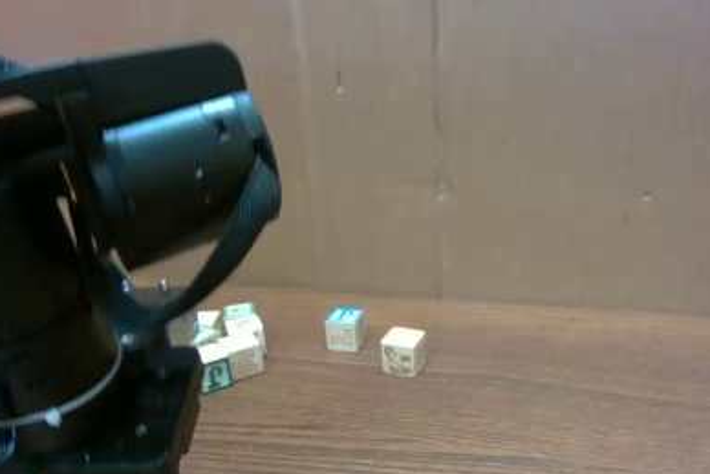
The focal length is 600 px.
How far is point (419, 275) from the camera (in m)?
0.652
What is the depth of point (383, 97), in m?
0.586
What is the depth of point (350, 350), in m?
0.551
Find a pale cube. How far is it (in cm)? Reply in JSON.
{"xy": [403, 343], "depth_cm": 49.4}
